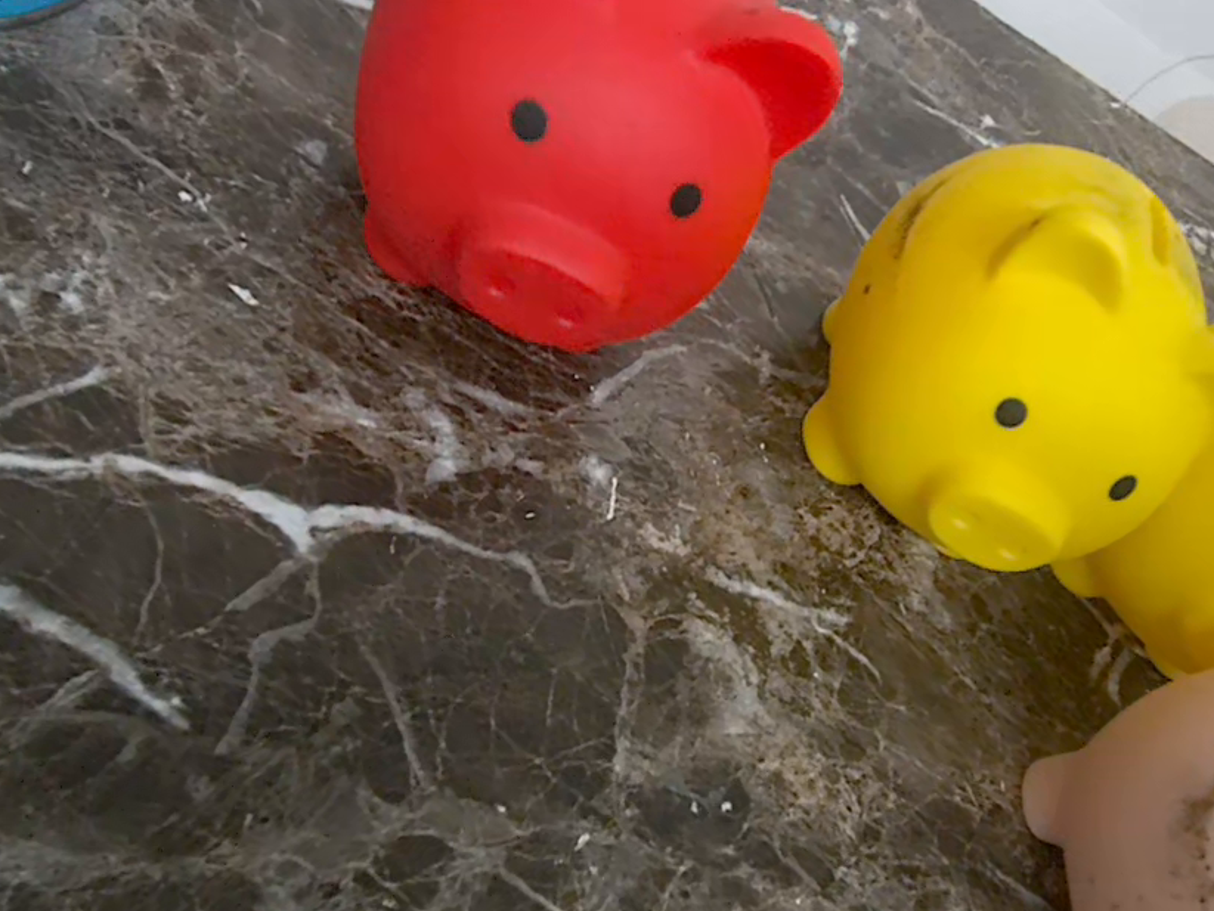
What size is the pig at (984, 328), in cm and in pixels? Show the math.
Real span ≈ 10.4 cm
Endpoints: (895, 205), (1129, 528)
Span in the image = √((1129 − 895)² + (528 − 205)²) = 399 px
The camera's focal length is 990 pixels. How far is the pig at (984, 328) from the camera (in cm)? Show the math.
Depth = focal length × real span / span in the image = 990 × 10.4 / 399 = 25.8 cm
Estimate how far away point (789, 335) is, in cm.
33.0
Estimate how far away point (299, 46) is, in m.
0.282
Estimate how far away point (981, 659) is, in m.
0.311
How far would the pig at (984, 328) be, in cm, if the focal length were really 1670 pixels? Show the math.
Depth = focal length × real span / span in the image = 1670 × 10.4 / 399 = 43.5 cm
